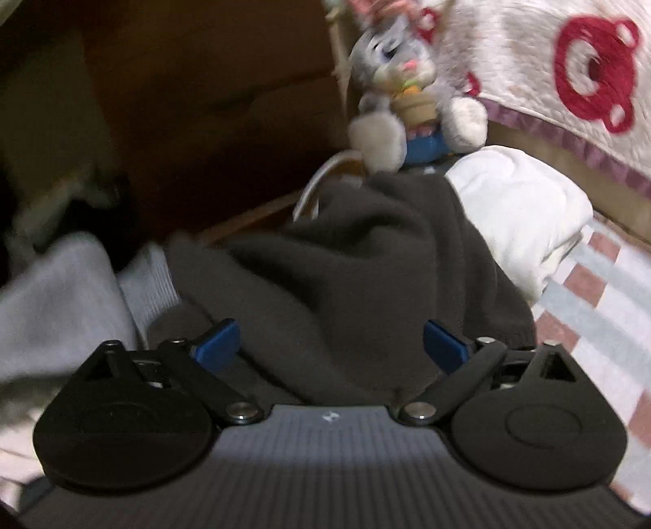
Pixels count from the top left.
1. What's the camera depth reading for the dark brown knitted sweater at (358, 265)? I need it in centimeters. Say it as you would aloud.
twenty-six centimetres
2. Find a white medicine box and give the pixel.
no white medicine box visible
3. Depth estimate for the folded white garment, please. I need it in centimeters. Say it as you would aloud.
thirty-five centimetres
